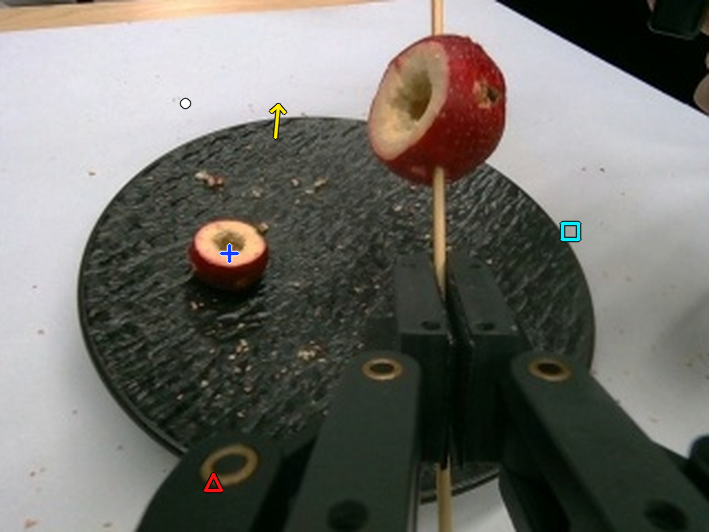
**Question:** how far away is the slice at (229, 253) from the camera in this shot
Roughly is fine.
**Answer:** 0.19 meters

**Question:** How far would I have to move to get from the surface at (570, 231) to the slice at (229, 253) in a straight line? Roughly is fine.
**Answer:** 0.19 meters

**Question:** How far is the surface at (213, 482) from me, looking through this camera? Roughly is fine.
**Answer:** 0.05 meters

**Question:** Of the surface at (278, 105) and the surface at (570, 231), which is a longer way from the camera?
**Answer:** the surface at (278, 105)

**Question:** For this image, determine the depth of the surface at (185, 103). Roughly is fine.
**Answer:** 0.31 meters

